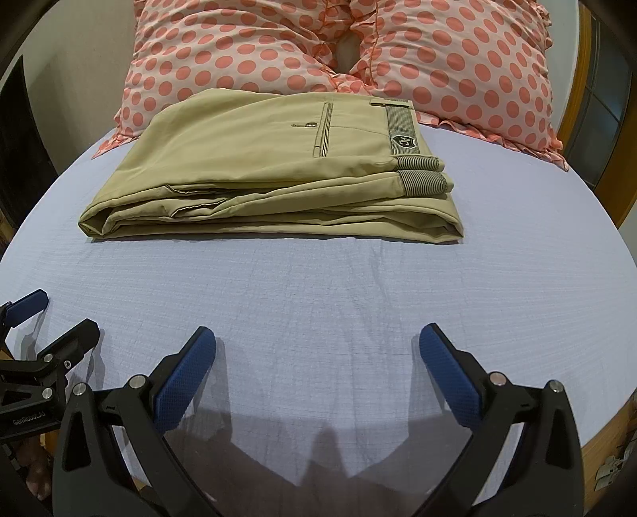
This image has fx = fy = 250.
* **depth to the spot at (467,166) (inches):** 8.8
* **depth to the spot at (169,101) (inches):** 11.4
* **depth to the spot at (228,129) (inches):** 8.6
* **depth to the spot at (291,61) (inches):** 11.6
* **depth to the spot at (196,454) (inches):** 3.0
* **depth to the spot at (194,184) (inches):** 5.6
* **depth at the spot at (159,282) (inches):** 5.3
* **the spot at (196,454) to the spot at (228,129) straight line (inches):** 10.5
